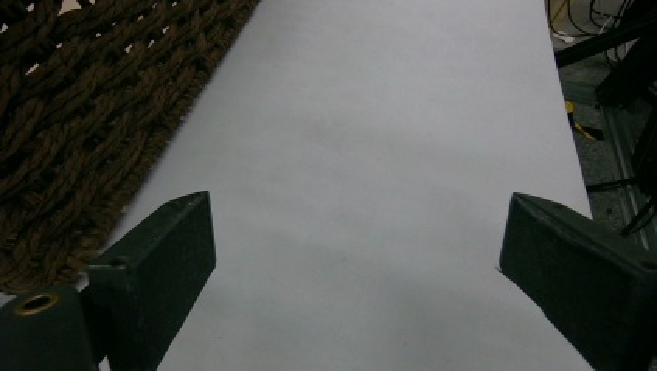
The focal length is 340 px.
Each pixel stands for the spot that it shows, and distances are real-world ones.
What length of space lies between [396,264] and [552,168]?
9.2 cm

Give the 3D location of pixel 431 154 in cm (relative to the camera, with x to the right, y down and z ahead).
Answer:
(4.8, -1.5, 15.8)

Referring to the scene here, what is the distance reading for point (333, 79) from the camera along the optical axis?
0.608ft

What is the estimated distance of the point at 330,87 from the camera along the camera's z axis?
7.14 inches

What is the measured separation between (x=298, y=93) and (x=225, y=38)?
57 mm

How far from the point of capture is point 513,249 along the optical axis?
3.34 inches

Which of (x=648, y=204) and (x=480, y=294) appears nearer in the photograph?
(x=480, y=294)

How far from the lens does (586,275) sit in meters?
0.064

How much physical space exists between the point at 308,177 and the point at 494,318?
89 mm

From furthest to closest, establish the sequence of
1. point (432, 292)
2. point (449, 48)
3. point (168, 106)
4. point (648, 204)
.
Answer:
point (648, 204) > point (449, 48) > point (168, 106) > point (432, 292)

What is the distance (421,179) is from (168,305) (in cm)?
11.3

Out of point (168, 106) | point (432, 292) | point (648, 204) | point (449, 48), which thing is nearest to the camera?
point (432, 292)

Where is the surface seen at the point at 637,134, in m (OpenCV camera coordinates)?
(0.954, -0.158, 1.039)

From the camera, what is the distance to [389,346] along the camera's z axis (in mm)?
111

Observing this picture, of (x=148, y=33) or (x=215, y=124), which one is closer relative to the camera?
(x=148, y=33)

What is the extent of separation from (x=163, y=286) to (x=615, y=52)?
1.570 m

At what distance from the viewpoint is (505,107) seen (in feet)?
0.586

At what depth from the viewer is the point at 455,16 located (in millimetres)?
228

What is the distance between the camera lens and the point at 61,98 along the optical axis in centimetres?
9.7

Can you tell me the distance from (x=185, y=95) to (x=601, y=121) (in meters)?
1.315

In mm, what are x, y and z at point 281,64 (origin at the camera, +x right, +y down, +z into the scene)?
(-26, -69, 191)

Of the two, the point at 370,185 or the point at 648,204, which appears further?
the point at 648,204

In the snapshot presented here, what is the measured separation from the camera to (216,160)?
151 millimetres
